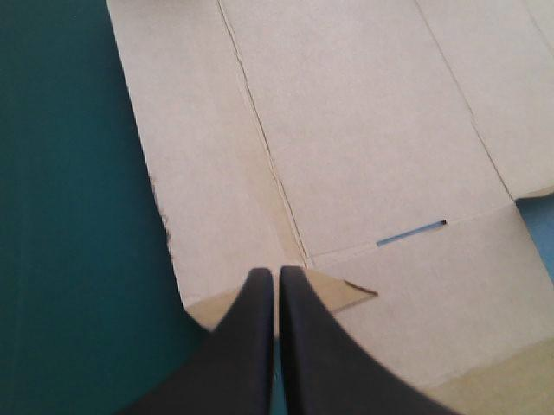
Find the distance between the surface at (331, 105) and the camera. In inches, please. 14.0 inches
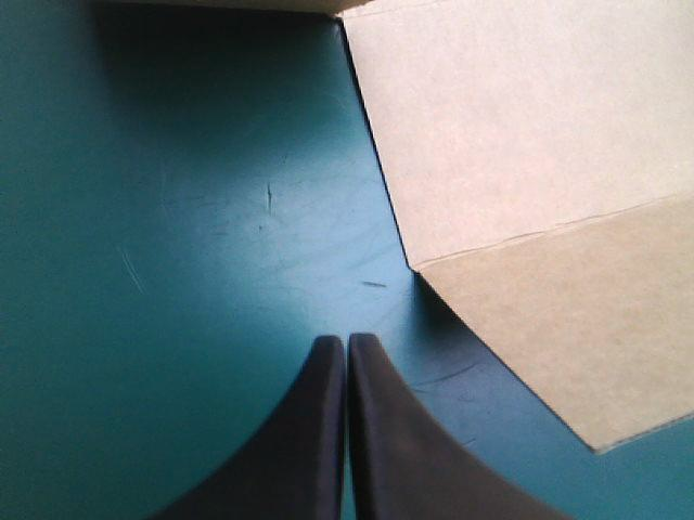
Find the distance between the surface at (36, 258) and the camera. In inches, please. 7.0 inches
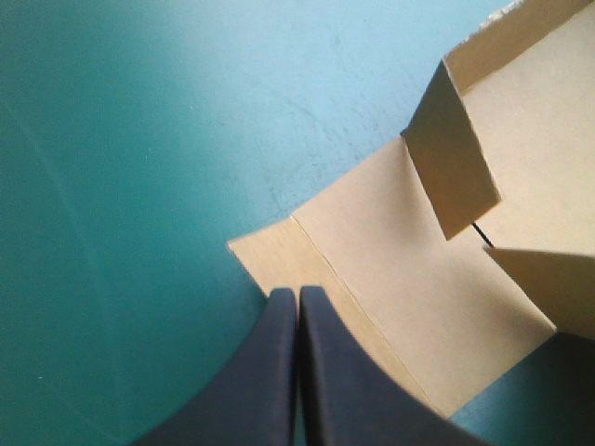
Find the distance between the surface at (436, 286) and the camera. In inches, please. 13.4 inches
